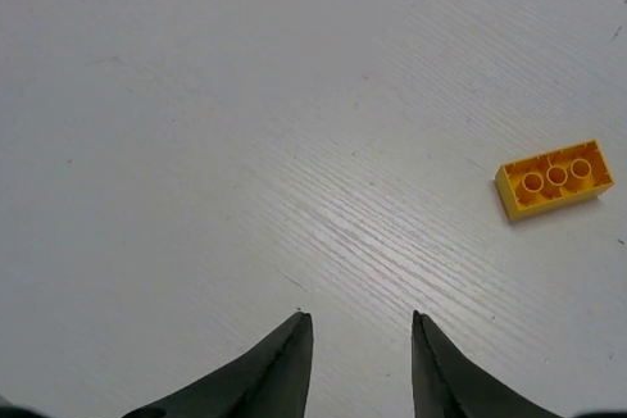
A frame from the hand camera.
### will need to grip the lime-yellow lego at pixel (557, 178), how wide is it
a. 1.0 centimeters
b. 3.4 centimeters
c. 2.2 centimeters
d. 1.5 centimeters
b

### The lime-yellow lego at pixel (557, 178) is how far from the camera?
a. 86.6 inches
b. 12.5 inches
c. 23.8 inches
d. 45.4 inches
b

